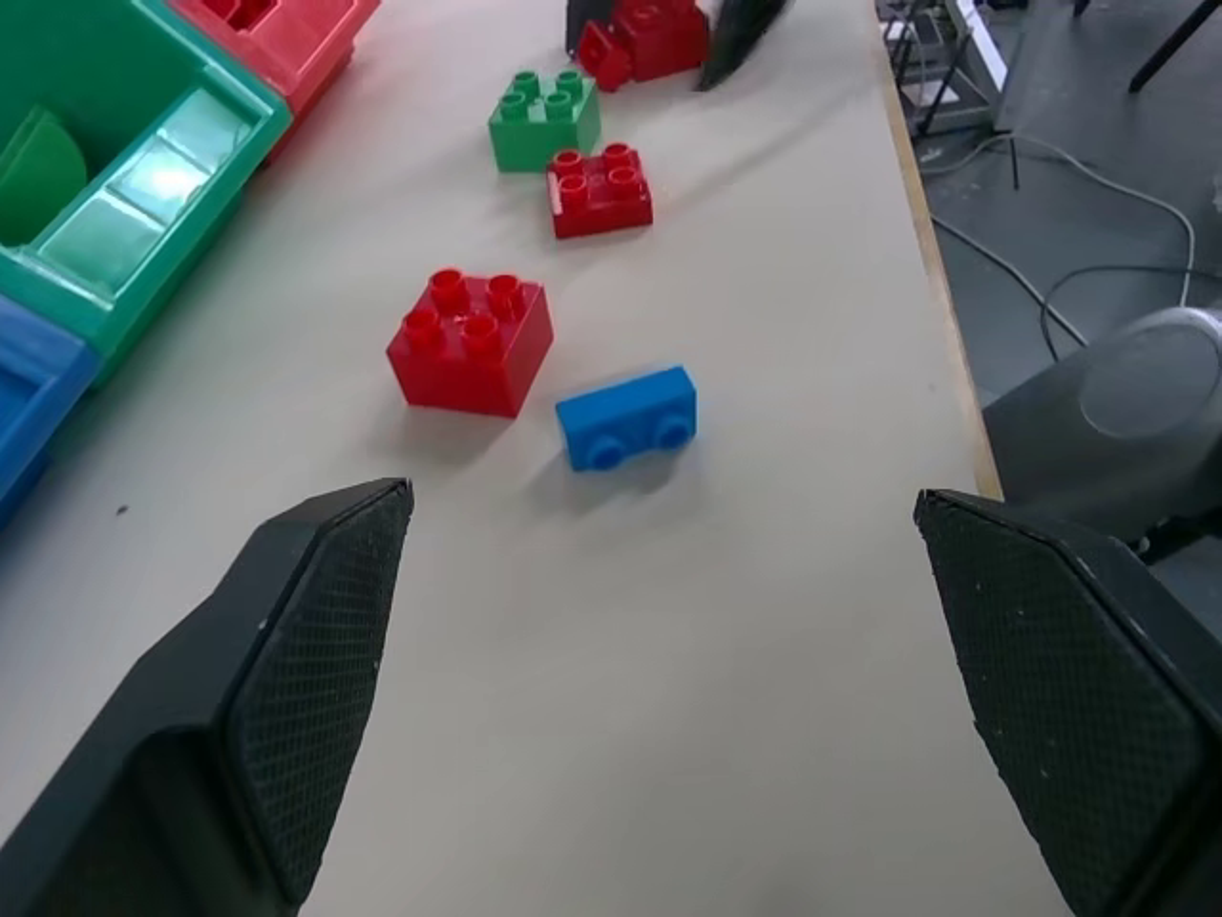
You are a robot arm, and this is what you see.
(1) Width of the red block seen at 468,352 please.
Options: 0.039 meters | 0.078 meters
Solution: 0.039 meters
